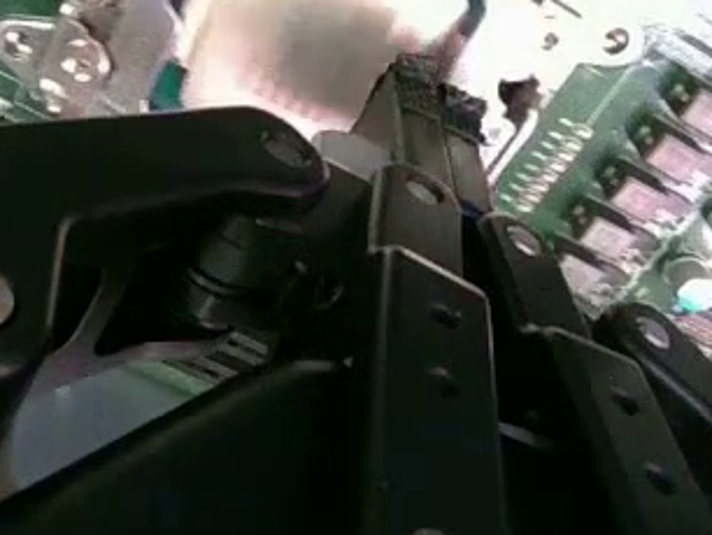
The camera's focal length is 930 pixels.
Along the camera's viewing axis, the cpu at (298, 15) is 15.5 centimeters out.
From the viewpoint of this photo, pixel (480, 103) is 15.6 centimeters away.
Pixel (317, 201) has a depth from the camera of 11.1 centimeters.
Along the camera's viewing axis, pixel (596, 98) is 17.1 centimeters out.
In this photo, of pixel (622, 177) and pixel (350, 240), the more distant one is pixel (622, 177).
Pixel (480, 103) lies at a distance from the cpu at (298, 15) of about 3.4 centimeters.
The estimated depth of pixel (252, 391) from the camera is 8.2 centimeters.
